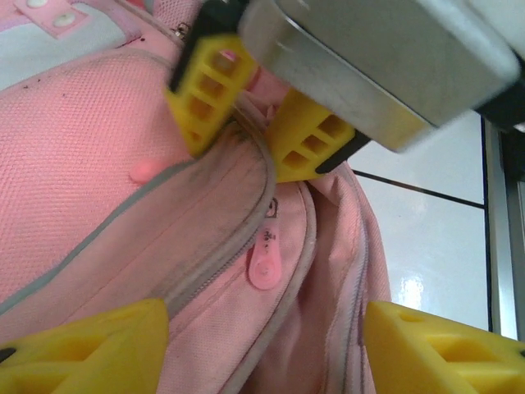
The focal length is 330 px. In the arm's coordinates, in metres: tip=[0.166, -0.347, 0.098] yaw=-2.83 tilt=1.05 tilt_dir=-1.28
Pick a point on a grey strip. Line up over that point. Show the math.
Grey strip: at (174, 170)
Where the gripper would land: (262, 339)
Error right in the image: about -0.039 m
Error up in the image: about 0.067 m
Image right, in the arm's axes = (cos(yaw), sin(yaw)) = (cos(-2.83), sin(-2.83)) = (-0.952, -0.307)
Image up, in the arm's axes = (-sin(yaw), cos(yaw)) = (0.307, -0.952)
Move = error right * image right + error up * image up = -0.039 * (-0.952, -0.307) + 0.067 * (0.307, -0.952) = (0.058, -0.052) m
Goal = tip + move = (0.166, -0.347) + (0.058, -0.052) = (0.224, -0.399) m
Distance to move = sqrt(0.058^2 + (-0.052)^2) = 0.078 m
Lined up before the move (within 0.02 m)? 0.078 >= 0.02, so no
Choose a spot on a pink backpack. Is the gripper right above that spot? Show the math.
Pink backpack: at (243, 293)
Where the gripper would land: (262, 339)
Error right in the image: about -0.007 m
Error up in the image: about 0.017 m
Image right, in the arm's axes = (cos(yaw), sin(yaw)) = (cos(-2.83), sin(-2.83)) = (-0.952, -0.307)
Image up, in the arm's axes = (-sin(yaw), cos(yaw)) = (0.307, -0.952)
Move = error right * image right + error up * image up = -0.007 * (-0.952, -0.307) + 0.017 * (0.307, -0.952) = (0.012, -0.014) m
Goal = tip + move = (0.166, -0.347) + (0.012, -0.014) = (0.178, -0.361) m
Distance to move = sqrt(0.012^2 + (-0.014)^2) = 0.018 m
Lined up (within 0.02 m)? 0.018 < 0.02, so yes
